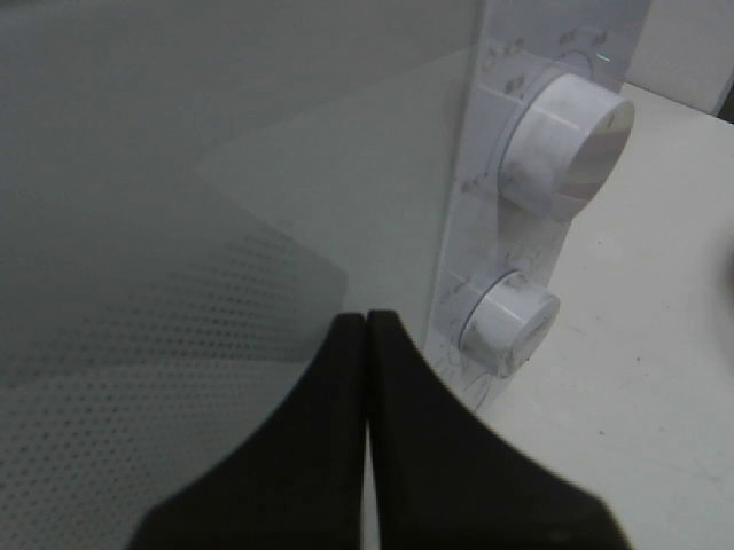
Is the spot at 459,441 in excess of 4 cm from the lens? -> yep
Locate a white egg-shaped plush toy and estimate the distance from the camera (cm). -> I don't see the white egg-shaped plush toy anywhere in the frame.
Point to any dials. -> 568,142
Let me check the distance from the spot at 572,426 to the spot at 693,331. In cm, please. -> 10 cm
